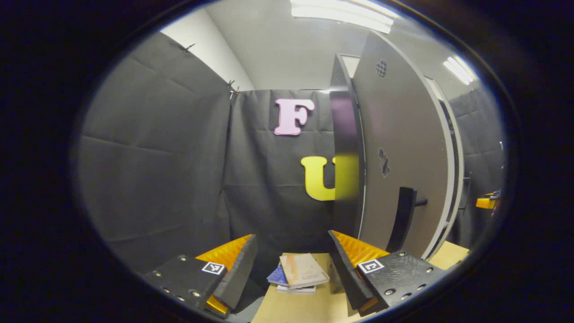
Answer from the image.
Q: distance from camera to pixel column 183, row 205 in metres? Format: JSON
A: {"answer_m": 0.518}
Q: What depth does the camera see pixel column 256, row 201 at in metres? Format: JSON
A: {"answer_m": 0.897}
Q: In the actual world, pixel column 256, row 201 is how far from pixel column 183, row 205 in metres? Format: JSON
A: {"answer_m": 0.478}
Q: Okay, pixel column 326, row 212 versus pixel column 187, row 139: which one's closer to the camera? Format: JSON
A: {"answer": "pixel column 187, row 139"}
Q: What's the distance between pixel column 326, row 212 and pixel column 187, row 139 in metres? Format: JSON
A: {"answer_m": 0.953}
